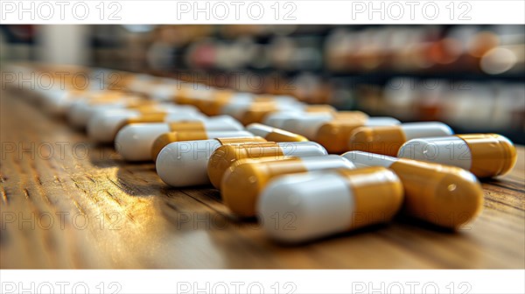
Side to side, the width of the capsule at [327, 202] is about 0.008 m.
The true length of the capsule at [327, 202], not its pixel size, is 0.019 m.
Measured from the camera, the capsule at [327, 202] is 0.097 m away.
